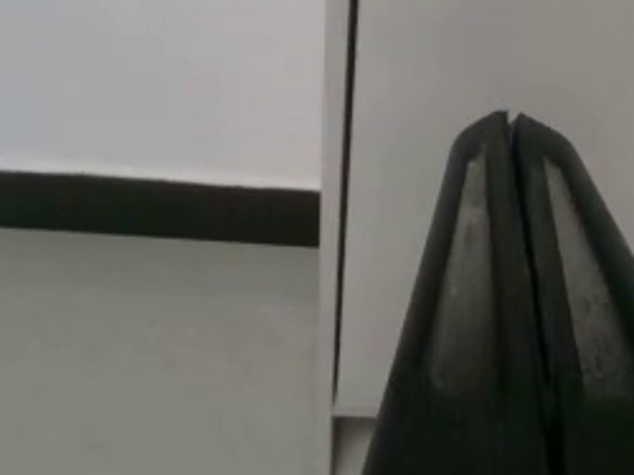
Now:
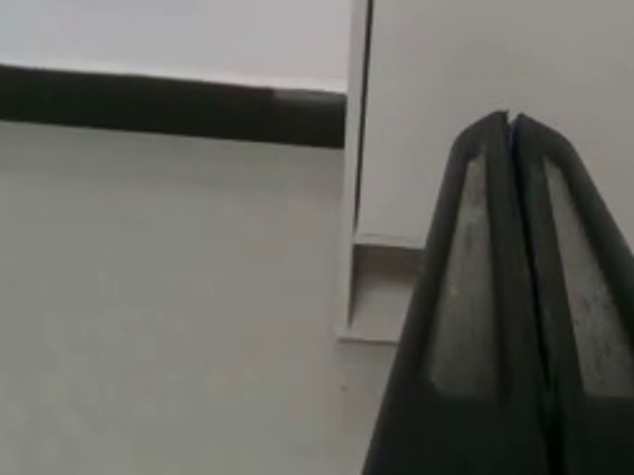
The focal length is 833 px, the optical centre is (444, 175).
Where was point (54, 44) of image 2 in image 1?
out of view
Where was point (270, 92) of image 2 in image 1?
[234, 190]
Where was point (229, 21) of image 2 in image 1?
[189, 117]
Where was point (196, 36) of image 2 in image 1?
[151, 133]
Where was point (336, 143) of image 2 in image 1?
[311, 246]
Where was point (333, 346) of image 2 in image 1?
out of view
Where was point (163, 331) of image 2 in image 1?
out of view
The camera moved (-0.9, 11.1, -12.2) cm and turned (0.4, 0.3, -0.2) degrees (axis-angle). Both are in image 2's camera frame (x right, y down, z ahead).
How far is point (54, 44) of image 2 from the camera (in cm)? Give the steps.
In image 1: out of view, so can't triangulate
Estimated depth ~ 87.5 cm
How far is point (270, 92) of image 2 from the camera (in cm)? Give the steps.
In image 1: (234, 190)
Lens distortion: small
With the camera's turn undone = (234, 190) rotated by (-0.4, -0.3, 0.2) degrees = (229, 195)
Parallax in y = 195 - 92 = 103 px
Pixels from centre = 195 - 175 = 20 px
Depth = (focal length * move down - pixels from centre * move ahead) / parallax = (833 * 11.1 - 20 * (-12.2)) / 103 = (9246.3 - (-244)) / 103 = 9490.3 / 103 = 92.1 cm
